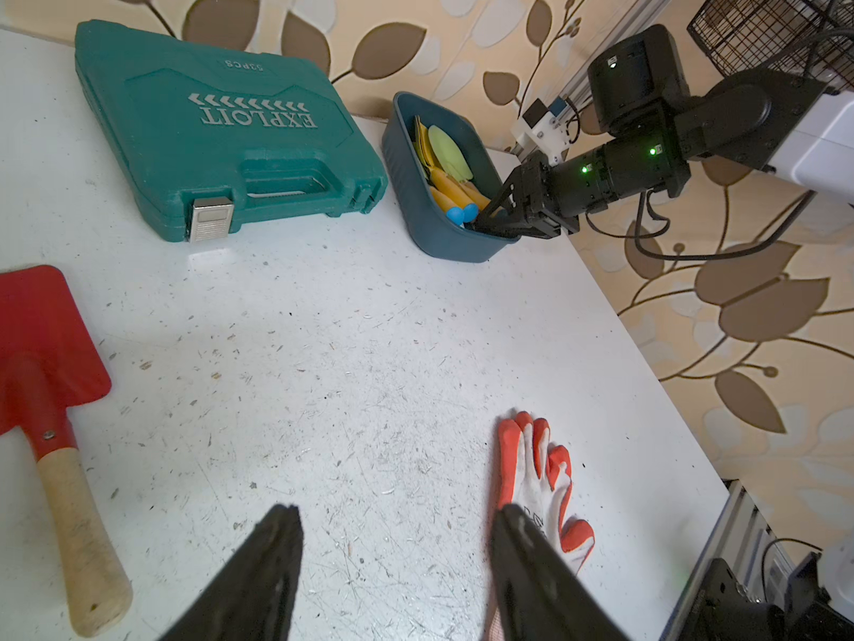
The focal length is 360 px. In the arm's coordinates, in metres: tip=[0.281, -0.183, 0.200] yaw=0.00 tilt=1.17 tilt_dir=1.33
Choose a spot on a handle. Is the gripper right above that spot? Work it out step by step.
Handle: pixel (97, 586)
Where the gripper would land: (250, 570)
Gap right in the image ≈ -0.073 m
Gap up in the image ≈ -0.010 m
Image right, in the arm's axes = (cos(yaw), sin(yaw)) = (cos(0.00), sin(0.00)) = (1.000, 0.000)
Image up, in the arm's axes = (-sin(yaw), cos(yaw)) = (0.000, 1.000)
Move = gap right · image right + gap up · image up = -0.073 · (1.000, 0.000) + (-0.010) · (0.000, 1.000) = (-0.073, -0.010) m
Goal = tip + move = (0.281, -0.183) + (-0.073, -0.010) = (0.208, -0.193) m
Distance to move = √((-0.073)² + (-0.010)²) = 0.074 m
Lined up (within 0.02 m)? 0.074 ≥ 0.02, so no
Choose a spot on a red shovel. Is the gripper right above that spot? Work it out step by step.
Red shovel: pixel (16, 364)
Where the gripper would land: (250, 570)
Gap right in the image ≈ -0.158 m
Gap up in the image ≈ 0.092 m
Image right, in the arm's axes = (cos(yaw), sin(yaw)) = (cos(0.00), sin(0.00)) = (1.000, 0.000)
Image up, in the arm's axes = (-sin(yaw), cos(yaw)) = (0.000, 1.000)
Move = gap right · image right + gap up · image up = -0.158 · (1.000, 0.000) + 0.092 · (0.000, 1.000) = (-0.158, 0.092) m
Goal = tip + move = (0.281, -0.183) + (-0.158, 0.092) = (0.123, -0.091) m
Distance to move = √((-0.158)² + 0.092²) = 0.183 m
Lined up (within 0.02 m)? 0.183 ≥ 0.02, so no
